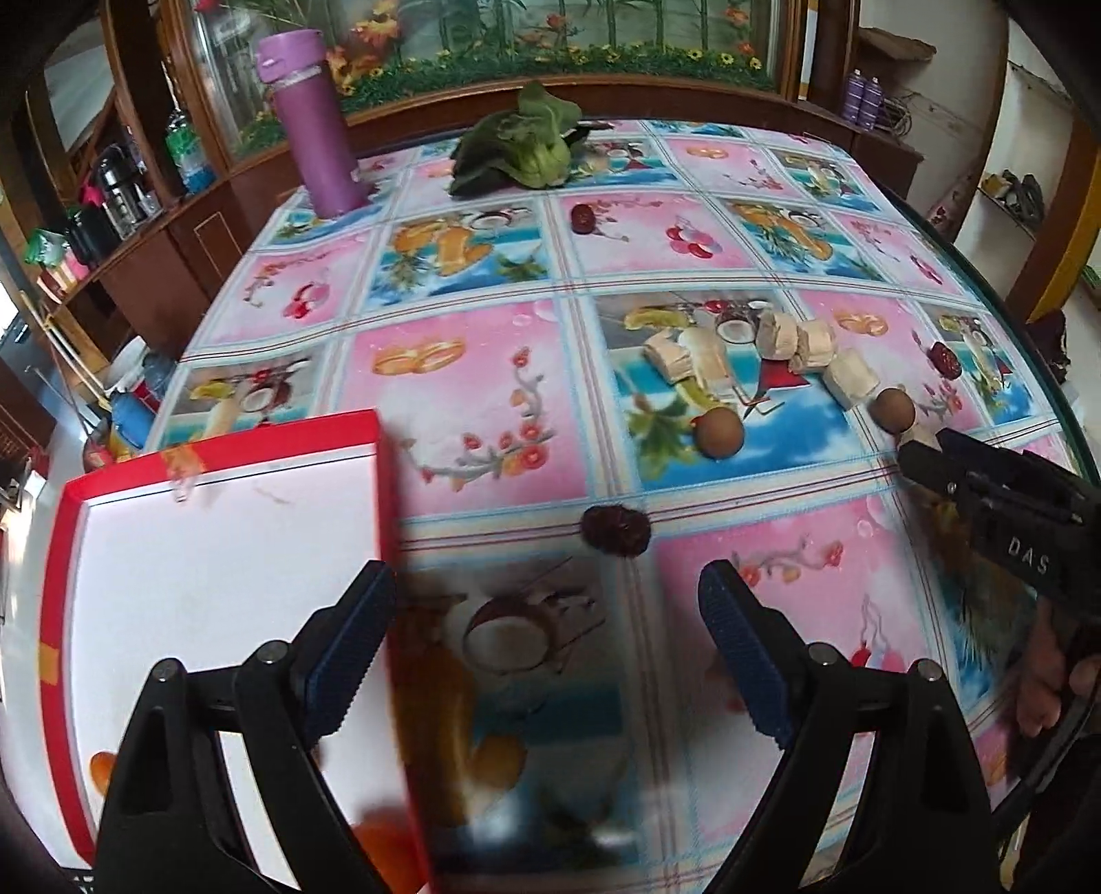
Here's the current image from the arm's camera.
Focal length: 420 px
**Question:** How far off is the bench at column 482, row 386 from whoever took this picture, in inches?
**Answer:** 8.1 inches

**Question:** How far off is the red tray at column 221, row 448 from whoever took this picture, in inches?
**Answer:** 6.3 inches

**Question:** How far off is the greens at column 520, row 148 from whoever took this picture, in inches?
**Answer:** 11.2 inches

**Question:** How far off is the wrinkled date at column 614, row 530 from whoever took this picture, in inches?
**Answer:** 5.9 inches

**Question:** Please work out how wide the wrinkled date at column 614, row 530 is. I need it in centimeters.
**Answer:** 2.7 centimeters

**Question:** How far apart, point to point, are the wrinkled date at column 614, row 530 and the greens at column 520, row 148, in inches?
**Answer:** 12.4 inches

